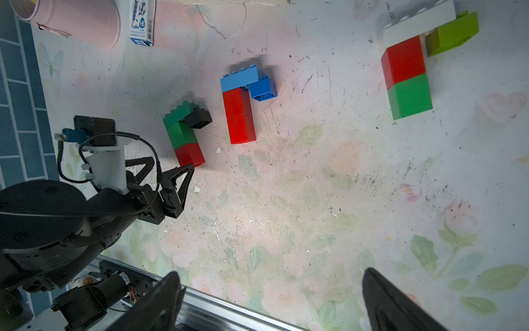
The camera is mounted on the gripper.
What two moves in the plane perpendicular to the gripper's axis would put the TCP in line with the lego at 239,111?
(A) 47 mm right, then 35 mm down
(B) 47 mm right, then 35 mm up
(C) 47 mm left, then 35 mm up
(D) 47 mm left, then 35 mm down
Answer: (C)
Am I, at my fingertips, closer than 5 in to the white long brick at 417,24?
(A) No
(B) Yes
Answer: (A)
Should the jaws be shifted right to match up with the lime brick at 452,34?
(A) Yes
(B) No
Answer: (A)
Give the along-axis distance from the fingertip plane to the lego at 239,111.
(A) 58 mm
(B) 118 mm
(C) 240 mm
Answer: (C)
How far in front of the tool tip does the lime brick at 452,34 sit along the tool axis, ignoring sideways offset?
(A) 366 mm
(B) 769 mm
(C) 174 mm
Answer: (C)
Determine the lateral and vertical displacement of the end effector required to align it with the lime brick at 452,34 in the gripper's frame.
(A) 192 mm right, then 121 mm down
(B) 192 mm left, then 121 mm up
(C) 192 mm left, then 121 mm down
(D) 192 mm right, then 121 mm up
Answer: (D)
